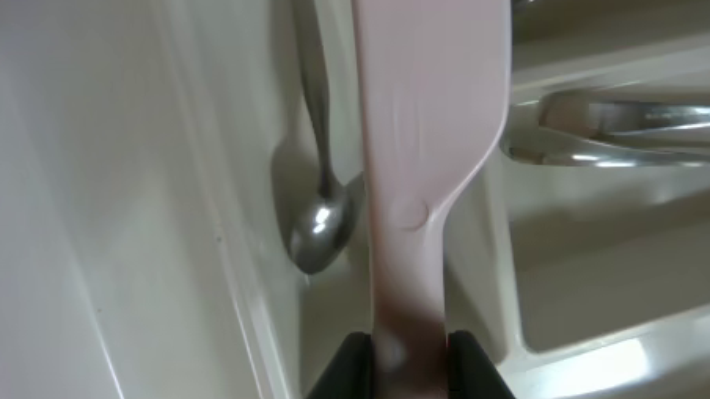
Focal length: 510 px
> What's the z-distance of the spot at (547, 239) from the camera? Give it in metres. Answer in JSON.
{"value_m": 0.220}
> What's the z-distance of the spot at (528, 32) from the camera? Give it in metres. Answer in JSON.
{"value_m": 0.196}
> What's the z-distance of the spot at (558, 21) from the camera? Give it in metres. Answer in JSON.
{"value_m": 0.197}
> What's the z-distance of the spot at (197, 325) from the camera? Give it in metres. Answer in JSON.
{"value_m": 0.213}
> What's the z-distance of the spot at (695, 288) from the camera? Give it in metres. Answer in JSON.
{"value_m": 0.196}
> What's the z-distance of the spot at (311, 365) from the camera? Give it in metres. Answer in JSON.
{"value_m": 0.222}
